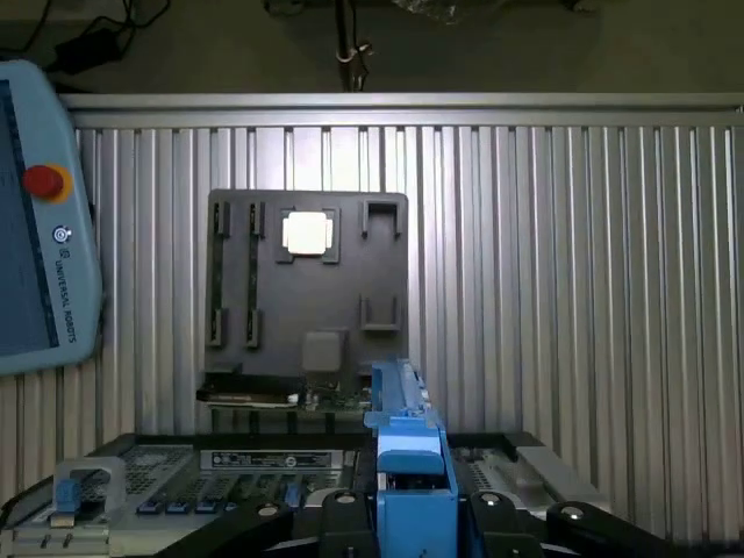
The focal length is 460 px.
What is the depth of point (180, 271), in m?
0.468
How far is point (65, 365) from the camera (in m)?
0.442
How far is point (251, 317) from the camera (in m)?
0.447
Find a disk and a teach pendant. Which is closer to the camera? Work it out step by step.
Disk: pixel (407, 448), depth ~ 10.9 cm
Teach pendant: pixel (36, 221), depth ~ 43.5 cm
Compare the depths: 10.9 < 43.5
Closer to the camera: disk
